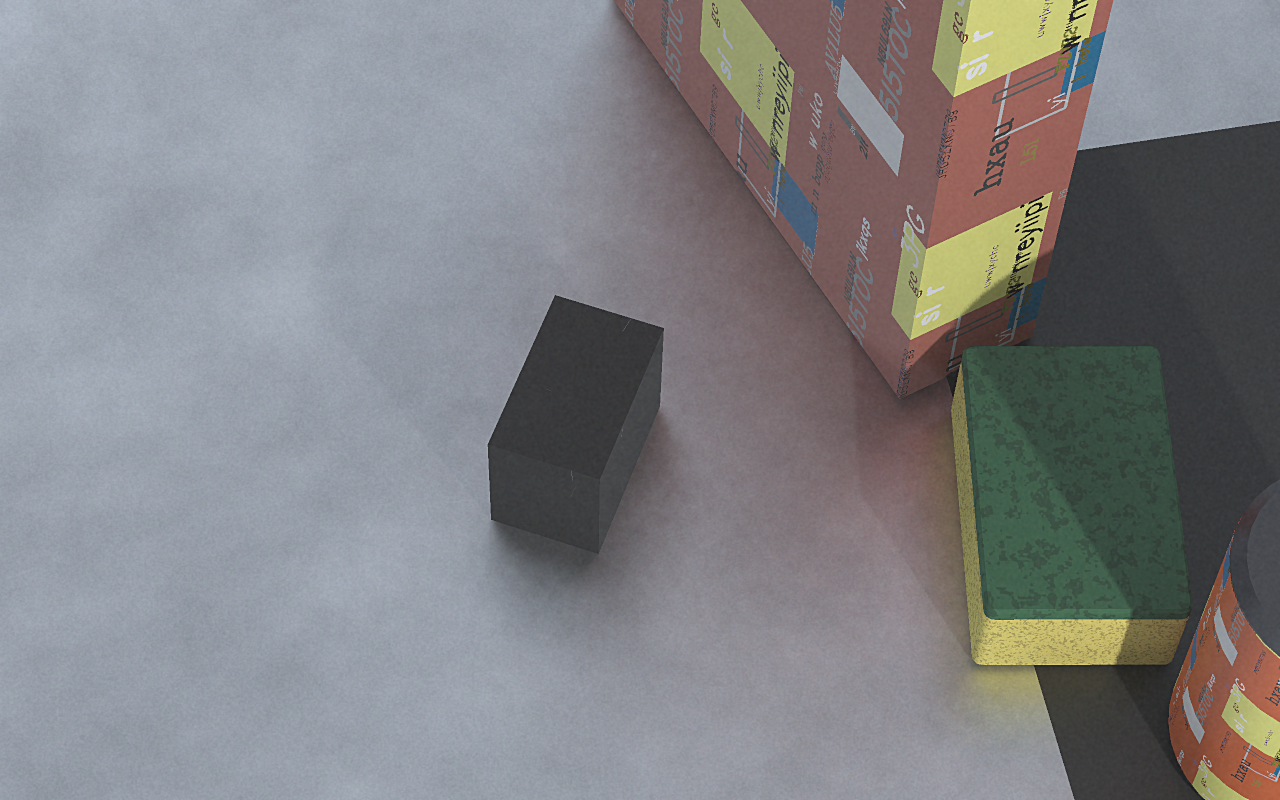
sensor-to-sponge at 1069,506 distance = 918 millimetres
the sponge at 1069,506 width, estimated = 70 millimetres
the block at 575,424 max extent = 77 millimetres
the block at 575,424 depth value = 919 millimetres
the sponge at 1069,506 estimated length = 106 millimetres
the sponge at 1069,506 to the block at 575,424 straight line = 159 millimetres
